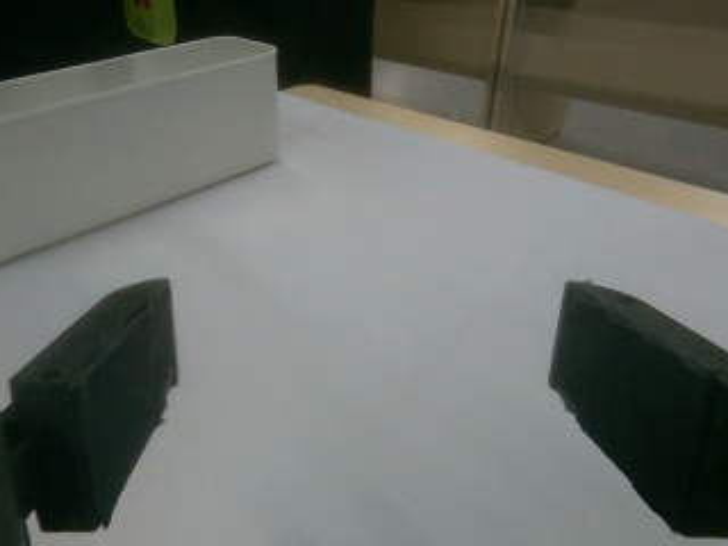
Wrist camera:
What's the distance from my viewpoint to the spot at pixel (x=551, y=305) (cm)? Approximately 28.9 centimeters.
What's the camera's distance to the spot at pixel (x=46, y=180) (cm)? Approximately 31.3 centimeters.
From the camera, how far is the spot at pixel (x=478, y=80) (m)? Approximately 1.862 meters.
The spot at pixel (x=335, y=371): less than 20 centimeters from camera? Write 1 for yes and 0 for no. 0
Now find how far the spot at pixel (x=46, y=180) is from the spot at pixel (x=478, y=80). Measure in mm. Approximately 1793 millimeters.
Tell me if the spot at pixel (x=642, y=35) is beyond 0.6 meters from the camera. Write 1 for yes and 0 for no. 1
